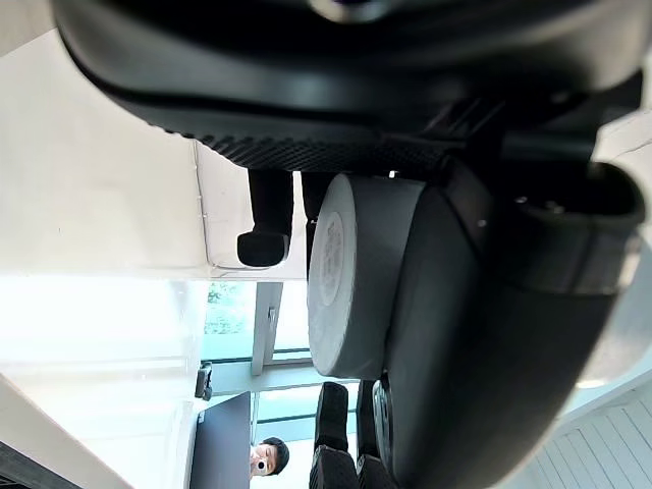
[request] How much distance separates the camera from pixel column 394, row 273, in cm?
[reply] About 6.7 cm from the camera.
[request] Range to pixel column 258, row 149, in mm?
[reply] 71 mm from the camera.
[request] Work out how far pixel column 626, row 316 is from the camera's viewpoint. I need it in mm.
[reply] Approximately 81 mm.
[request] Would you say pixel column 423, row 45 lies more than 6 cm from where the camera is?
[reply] nope
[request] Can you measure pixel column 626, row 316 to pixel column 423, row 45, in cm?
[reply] Best guess: 9.0 cm.
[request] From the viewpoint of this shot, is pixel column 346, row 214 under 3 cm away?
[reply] nope
